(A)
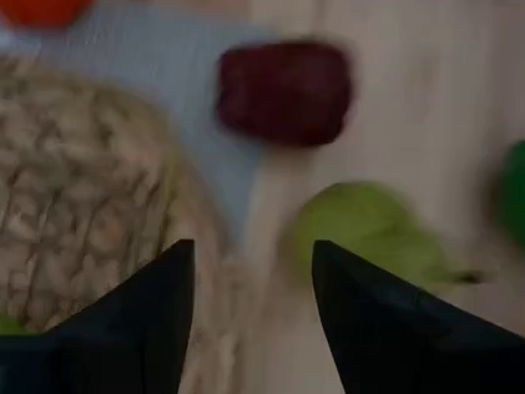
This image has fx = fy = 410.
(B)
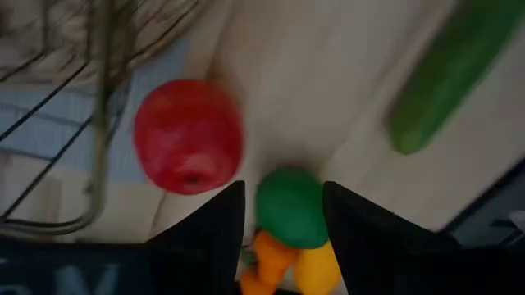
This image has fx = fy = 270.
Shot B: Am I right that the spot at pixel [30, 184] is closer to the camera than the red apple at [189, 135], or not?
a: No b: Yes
a
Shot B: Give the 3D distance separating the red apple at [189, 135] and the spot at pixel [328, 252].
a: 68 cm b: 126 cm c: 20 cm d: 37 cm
c
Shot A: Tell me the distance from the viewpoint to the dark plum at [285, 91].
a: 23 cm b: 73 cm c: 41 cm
a
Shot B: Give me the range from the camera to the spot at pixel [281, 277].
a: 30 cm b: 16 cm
a
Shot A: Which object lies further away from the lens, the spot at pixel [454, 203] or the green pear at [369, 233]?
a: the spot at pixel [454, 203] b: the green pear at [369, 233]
a
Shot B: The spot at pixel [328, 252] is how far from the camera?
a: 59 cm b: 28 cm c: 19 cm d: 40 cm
b
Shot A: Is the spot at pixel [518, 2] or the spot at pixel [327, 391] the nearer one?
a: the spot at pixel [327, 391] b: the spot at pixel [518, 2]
a
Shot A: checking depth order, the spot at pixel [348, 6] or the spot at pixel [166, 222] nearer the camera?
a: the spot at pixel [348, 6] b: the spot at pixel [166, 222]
b
